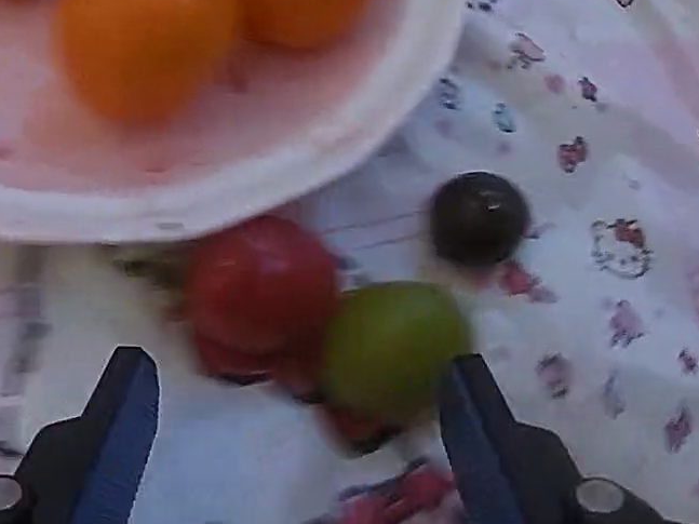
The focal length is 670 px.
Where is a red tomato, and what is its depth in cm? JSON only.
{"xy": [260, 283], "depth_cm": 12.9}
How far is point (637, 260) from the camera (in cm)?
16.4
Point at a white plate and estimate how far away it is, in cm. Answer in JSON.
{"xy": [401, 89], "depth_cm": 15.4}
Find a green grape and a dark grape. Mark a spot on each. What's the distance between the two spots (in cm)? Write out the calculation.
Green grape: at (395, 348), depth ≈ 12.6 cm
Dark grape: at (479, 218), depth ≈ 15.5 cm
Gap in the image plane ≈ 3.4 cm
Depth gap = 15.5 − 12.6 = 2.9 cm
Total distance = √(gap in the image plane² + depth gap²) = √(3.4² + 2.9²) = 4.5 cm
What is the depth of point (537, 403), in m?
0.143
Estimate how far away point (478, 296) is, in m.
0.156
